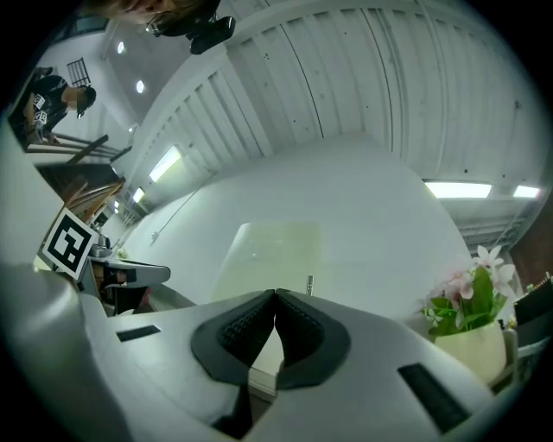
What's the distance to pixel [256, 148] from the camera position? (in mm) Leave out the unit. 1569
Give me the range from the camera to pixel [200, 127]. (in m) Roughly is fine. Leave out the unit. 1.47
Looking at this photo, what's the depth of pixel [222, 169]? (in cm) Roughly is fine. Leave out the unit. 191
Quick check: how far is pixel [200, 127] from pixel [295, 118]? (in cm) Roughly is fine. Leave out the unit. 134
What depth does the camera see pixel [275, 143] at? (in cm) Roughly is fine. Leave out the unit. 147
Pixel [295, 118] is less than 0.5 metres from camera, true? nope
